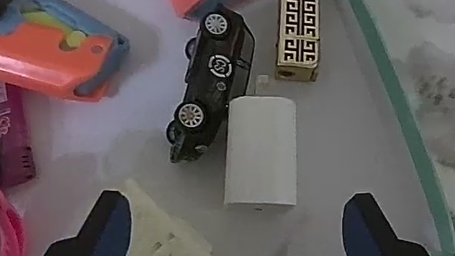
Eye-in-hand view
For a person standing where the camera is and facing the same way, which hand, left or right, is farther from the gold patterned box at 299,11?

Left.

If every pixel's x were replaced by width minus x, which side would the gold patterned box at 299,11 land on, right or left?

Left.

